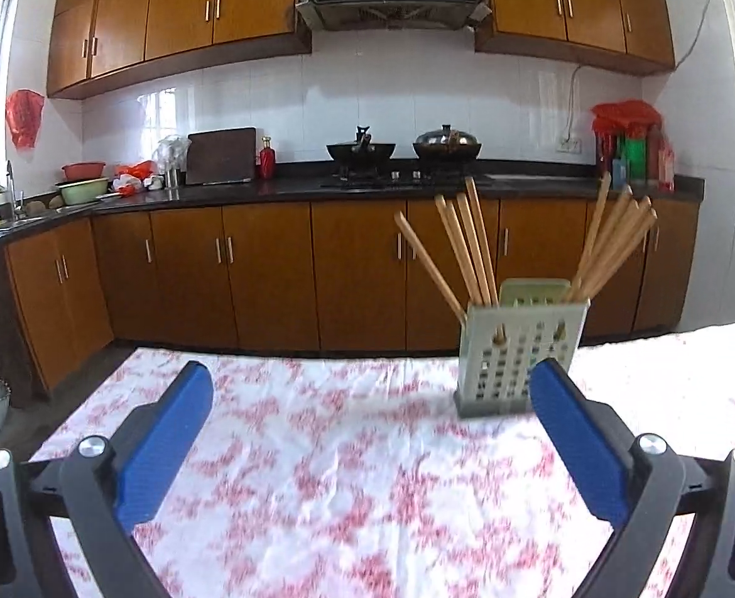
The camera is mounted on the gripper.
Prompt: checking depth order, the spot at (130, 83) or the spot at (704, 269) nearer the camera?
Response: Looks like the spot at (704, 269).

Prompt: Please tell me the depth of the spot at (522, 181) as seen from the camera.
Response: I'd say 1.65 m.

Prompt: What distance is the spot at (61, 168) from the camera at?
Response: The depth is 1.69 m.

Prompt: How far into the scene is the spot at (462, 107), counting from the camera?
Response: Roughly 1.84 m.

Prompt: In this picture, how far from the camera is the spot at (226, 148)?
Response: 1.90 m from the camera.

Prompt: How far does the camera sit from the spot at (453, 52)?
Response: 1.74 m.

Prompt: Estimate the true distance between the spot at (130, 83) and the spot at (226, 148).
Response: Approximately 0.86 m.

